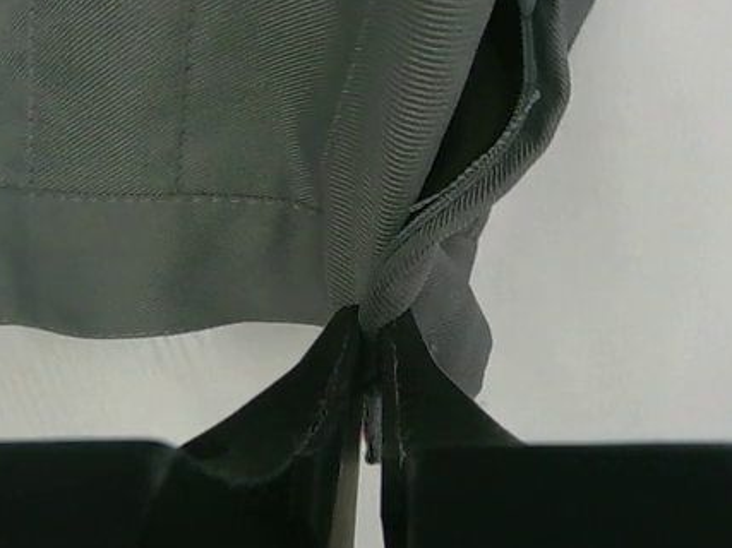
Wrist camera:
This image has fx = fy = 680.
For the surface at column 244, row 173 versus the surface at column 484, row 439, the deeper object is the surface at column 244, row 173.
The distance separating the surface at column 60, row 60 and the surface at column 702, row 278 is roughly 23.6 centimetres.
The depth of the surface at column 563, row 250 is 25.3 centimetres.
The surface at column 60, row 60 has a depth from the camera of 17.4 centimetres.
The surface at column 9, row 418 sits 25.7 centimetres from the camera.
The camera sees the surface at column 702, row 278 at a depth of 26.2 centimetres.
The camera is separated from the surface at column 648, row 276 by 26.0 centimetres.
